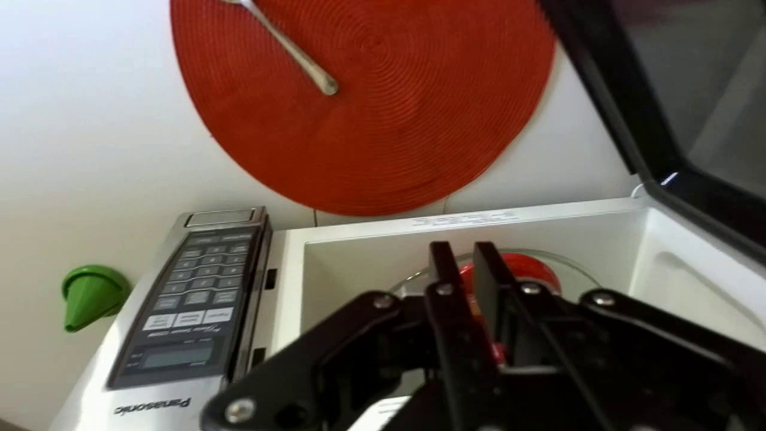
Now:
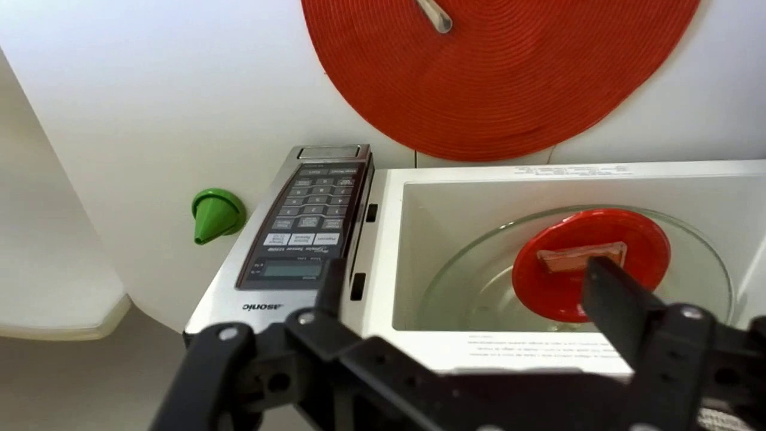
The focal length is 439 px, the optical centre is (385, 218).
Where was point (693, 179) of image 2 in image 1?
[569, 218]
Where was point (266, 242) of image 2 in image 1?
[146, 326]
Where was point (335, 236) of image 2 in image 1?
[228, 310]
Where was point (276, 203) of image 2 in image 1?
[159, 279]
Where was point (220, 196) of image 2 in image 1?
[97, 273]
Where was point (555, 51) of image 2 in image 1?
[437, 110]
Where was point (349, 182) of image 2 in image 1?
[244, 248]
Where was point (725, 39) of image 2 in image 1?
[577, 96]
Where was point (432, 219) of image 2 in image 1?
[337, 277]
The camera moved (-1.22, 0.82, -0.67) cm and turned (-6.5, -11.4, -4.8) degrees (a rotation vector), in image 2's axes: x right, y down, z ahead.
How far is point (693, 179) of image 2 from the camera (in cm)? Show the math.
In image 1: (569, 218)
Lens distortion: small
Without the rotation = (569, 218) rotated by (6.5, 11.4, 4.8) degrees = (685, 186)
Shift in x = 685 − 693 = -8 px, too small to triangulate
Depth ≈ 44.9 cm
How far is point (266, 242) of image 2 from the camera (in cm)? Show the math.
In image 1: (146, 326)
Lens distortion: small
Without the rotation = (146, 326) rotated by (6.5, 11.4, 4.8) degrees = (247, 253)
Shift in x = 247 − 266 = -19 px
Pixels from centre = 247 − 385 = -138 px
Depth = (focal length × move right − pixels from centre × move ahead) / shift = (439 × (-1.22) − (-138) × (-0.67)) / (-19) = (-535.58 − 92.46) / (-19) = -628.04 / (-19) = 33.1 cm
